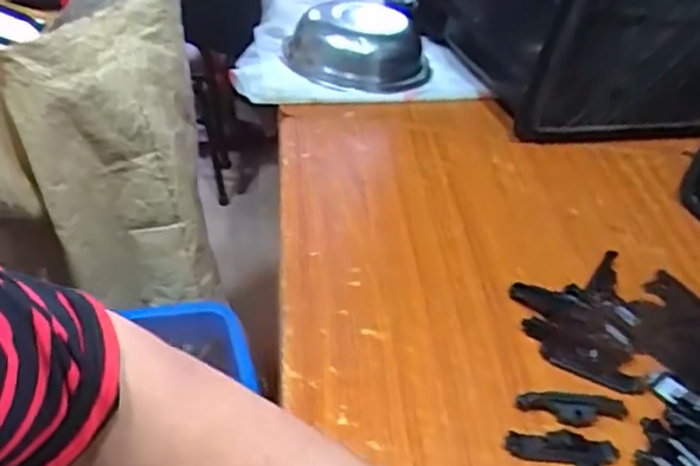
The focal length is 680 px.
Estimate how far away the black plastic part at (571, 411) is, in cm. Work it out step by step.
Edges: (514, 403), (627, 414)
Physical span ≈ 8.3 cm
Apparent span = √((627 - 514)² + (414 - 403)²) = 114 px
Distance from the camera = focal length · physical span / apparent span = 680 · 8.3 / 114 = 49.5 cm
